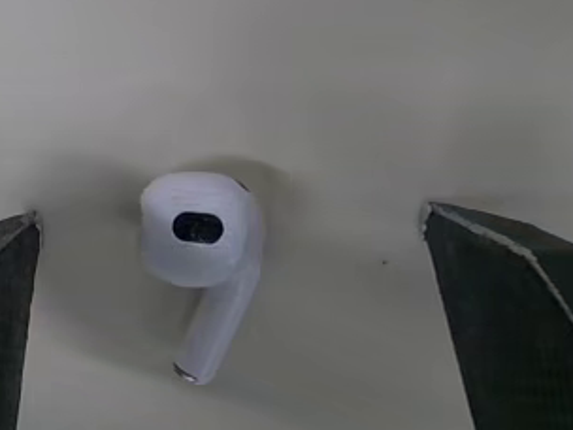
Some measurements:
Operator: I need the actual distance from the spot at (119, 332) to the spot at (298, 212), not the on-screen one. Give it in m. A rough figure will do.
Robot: 0.03 m
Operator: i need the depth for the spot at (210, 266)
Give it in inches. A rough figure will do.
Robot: 4 in
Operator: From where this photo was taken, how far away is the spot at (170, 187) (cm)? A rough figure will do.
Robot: 11 cm
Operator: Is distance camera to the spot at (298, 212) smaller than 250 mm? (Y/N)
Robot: Y
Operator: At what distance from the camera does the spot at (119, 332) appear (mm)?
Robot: 117 mm
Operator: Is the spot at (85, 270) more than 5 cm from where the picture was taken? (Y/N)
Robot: Y
